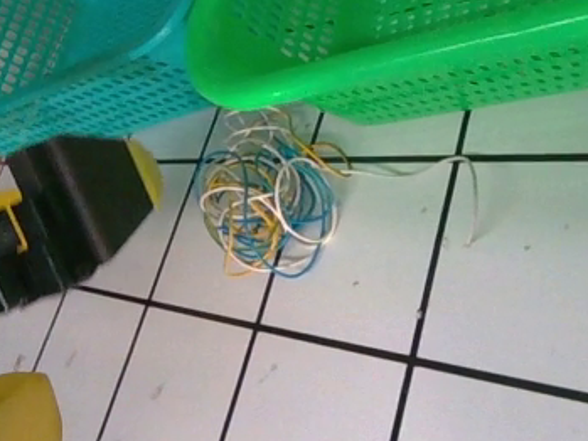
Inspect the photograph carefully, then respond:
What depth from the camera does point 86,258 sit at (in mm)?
294

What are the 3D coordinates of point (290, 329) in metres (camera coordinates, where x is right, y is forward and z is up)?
(-0.001, 0.354, -0.056)

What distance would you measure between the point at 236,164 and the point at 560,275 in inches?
8.55

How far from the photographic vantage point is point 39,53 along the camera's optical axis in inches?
25.41

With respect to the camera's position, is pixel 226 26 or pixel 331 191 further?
pixel 331 191

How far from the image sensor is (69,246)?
290mm

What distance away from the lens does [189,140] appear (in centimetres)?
47.8

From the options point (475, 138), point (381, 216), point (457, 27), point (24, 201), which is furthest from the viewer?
point (381, 216)

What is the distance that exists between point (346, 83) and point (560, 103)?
10.7 centimetres

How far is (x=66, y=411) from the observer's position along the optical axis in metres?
0.450

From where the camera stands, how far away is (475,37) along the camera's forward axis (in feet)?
0.740

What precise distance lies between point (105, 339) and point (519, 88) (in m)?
0.309

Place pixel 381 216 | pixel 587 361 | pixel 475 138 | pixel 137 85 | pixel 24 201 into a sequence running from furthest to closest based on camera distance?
pixel 137 85
pixel 381 216
pixel 475 138
pixel 24 201
pixel 587 361

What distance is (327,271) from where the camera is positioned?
1.156 ft

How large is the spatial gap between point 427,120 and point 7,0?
469 mm

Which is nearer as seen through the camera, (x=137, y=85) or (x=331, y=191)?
(x=331, y=191)

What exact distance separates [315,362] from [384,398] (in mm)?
44

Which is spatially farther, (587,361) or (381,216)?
(381,216)

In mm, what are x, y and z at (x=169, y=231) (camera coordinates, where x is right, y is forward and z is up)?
(-83, 453, -6)

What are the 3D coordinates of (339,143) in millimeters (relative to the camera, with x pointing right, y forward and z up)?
(27, 381, 45)

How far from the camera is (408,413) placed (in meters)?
0.295

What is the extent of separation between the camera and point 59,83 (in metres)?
0.416

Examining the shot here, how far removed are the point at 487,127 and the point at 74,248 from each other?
0.199 metres
